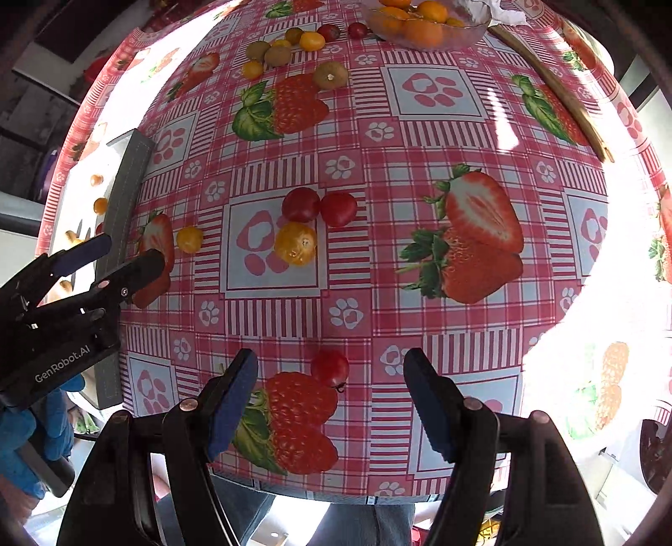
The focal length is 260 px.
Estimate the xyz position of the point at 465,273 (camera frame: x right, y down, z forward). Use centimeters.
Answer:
(8.0, -0.8, 13.7)

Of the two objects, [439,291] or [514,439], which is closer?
[514,439]

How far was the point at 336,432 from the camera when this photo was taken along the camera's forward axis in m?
0.145

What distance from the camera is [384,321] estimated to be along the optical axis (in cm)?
14.5

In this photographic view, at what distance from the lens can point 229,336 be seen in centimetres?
16.4

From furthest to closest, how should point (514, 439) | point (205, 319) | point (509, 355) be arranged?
point (205, 319)
point (509, 355)
point (514, 439)

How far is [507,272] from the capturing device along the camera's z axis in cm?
13.1

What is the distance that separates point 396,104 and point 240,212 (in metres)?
0.141

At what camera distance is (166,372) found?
0.176 m

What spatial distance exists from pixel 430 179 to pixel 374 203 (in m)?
0.041

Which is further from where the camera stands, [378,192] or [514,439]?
[378,192]

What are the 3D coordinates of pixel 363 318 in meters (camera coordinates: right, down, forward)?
(0.019, 0.018, 0.148)

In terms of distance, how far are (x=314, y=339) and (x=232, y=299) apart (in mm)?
63

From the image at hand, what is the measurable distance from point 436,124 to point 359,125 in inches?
2.20

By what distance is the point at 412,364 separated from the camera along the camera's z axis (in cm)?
9.8

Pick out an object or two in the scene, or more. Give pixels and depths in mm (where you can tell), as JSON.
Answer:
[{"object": "wooden strip", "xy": [566, 96]}, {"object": "single red cherry tomato", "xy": [330, 368], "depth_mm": 133}, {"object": "lone kiwi", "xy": [331, 75], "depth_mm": 145}]

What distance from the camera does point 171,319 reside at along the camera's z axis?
0.583ft

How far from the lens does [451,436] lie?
61 mm
